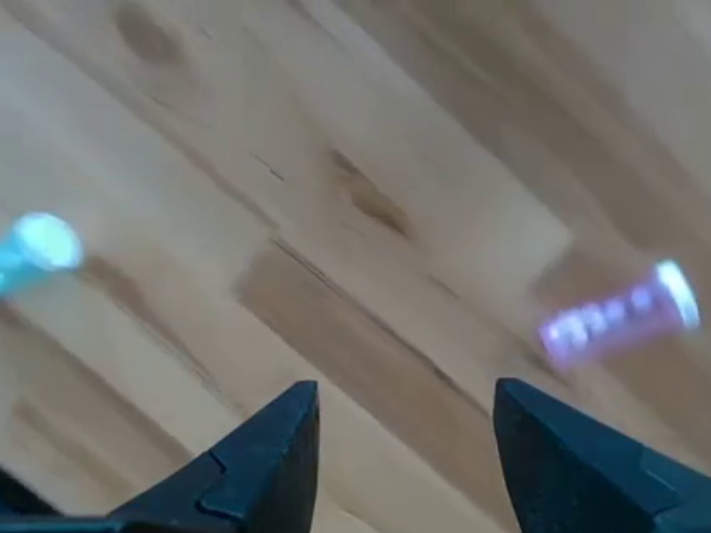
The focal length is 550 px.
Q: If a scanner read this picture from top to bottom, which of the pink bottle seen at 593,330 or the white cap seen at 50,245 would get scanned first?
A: The white cap
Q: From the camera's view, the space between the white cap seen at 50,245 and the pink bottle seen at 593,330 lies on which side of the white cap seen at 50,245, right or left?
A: Right
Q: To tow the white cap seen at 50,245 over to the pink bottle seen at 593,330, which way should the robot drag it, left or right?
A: Right
